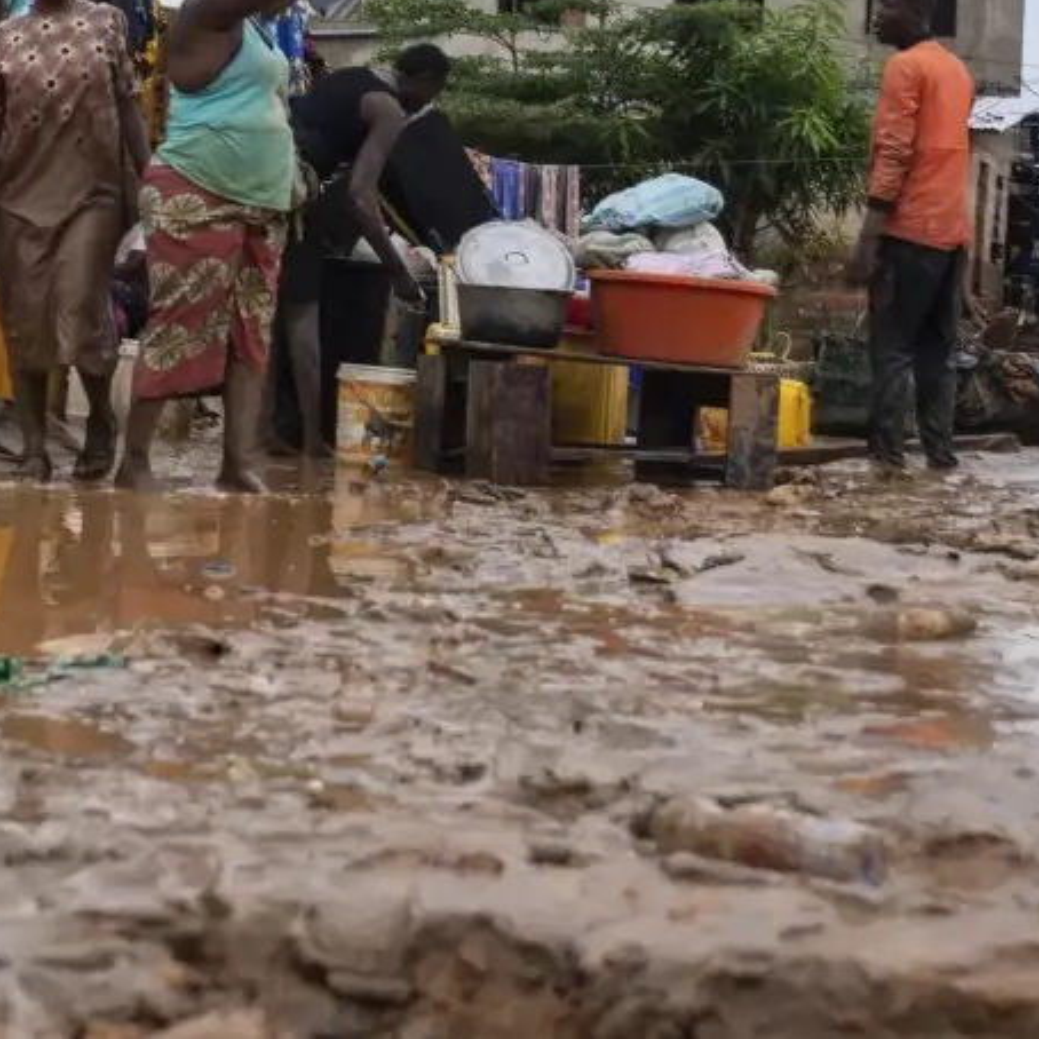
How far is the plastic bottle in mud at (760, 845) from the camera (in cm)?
262.9
